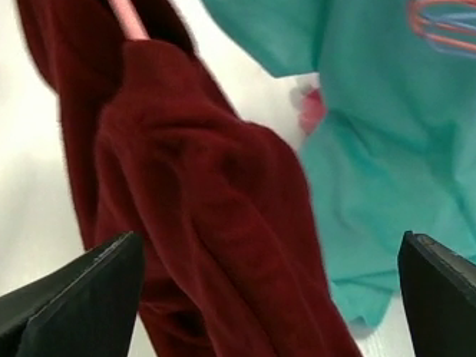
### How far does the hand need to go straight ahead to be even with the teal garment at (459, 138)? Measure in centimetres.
Estimated 24.0 centimetres.

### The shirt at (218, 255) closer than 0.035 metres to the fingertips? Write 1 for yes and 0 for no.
1

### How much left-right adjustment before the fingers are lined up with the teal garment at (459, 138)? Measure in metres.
Should be 0.155 metres right.

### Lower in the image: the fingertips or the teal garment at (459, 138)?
In the image, the fingertips appear lower than the teal garment at (459, 138).

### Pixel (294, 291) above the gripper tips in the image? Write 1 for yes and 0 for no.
0.

